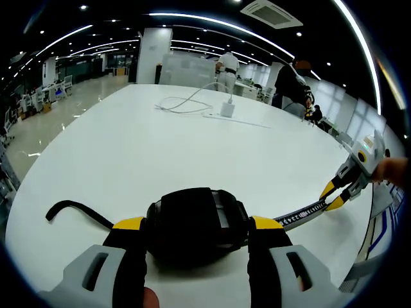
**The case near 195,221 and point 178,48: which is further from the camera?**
point 178,48

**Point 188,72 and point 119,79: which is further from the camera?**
point 119,79

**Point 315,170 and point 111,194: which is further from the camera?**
point 315,170

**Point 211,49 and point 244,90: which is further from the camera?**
point 211,49

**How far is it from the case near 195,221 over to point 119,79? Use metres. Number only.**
5.71

